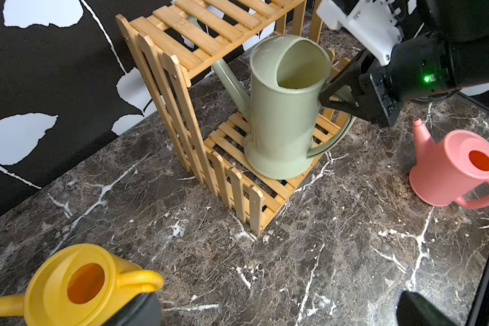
- Scrolling through this picture from its upper end, which of the pale green watering can at pixel (277,131) or the yellow watering can at pixel (82,285) do you come across first?
- the pale green watering can
- If you cropped inward from the right edge of this photo, which would be cut off first, the yellow watering can at pixel (82,285) or the pink watering can at pixel (458,163)?
- the pink watering can
- If I put my fingers on the right side of the pale green watering can at pixel (277,131), from the camera's view, are they between the pale green watering can at pixel (277,131) and the pink watering can at pixel (458,163)?
- yes
- Which arrow key, left or right, moves a cursor on this image from the pale green watering can at pixel (277,131) toward the yellow watering can at pixel (82,285)?
- left
